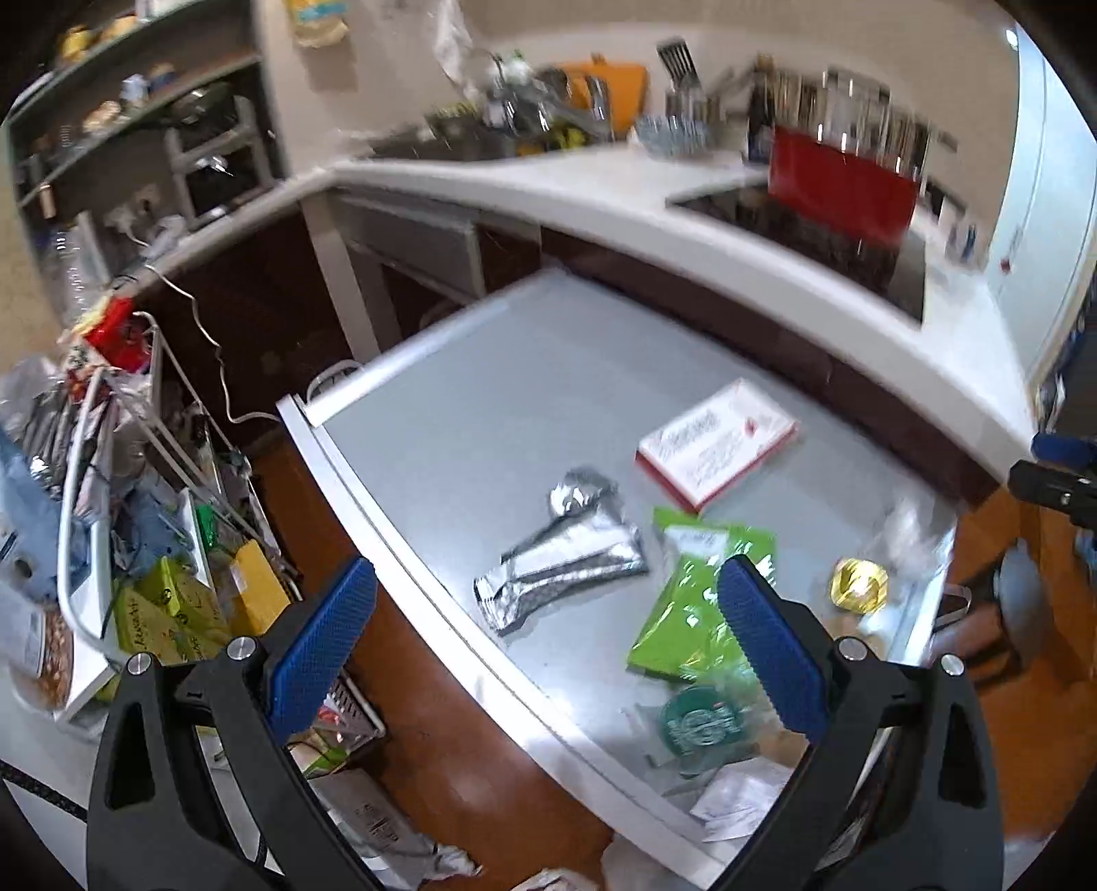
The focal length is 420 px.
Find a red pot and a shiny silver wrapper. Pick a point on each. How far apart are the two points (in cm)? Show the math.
Red pot: pixel (843, 190), depth ≈ 29.7 cm
Shiny silver wrapper: pixel (588, 545), depth ≈ 26.1 cm
Offset across the image ≈ 44.1 cm
Depth offset = 29.7 − 26.1 = 3.6 cm
Straight-line distance = √(offset across the image² + depth offset²) = √(44.1² + 3.6²) = 44.2 cm
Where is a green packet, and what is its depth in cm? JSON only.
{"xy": [687, 639], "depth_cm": 20.8}
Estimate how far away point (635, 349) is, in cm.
41.1
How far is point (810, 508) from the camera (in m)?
0.284
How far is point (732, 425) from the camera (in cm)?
31.2
